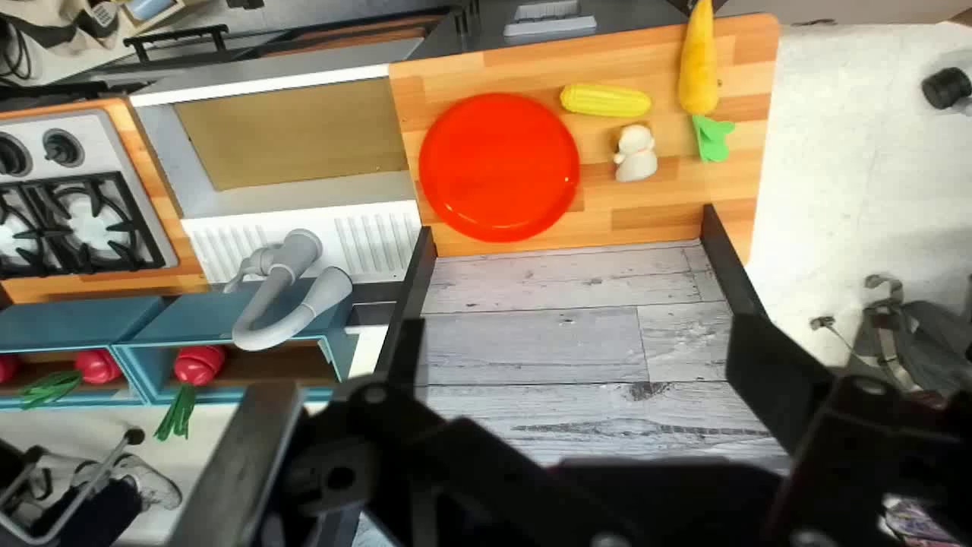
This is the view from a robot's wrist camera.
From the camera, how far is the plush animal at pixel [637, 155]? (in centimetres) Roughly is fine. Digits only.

60

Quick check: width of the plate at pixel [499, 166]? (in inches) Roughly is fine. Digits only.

7

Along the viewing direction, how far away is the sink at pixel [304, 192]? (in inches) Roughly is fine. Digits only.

29

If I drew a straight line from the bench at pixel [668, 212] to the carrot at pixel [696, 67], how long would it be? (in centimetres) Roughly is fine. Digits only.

17

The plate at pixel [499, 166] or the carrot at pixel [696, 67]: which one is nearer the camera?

carrot

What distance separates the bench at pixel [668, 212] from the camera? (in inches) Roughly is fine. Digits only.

26

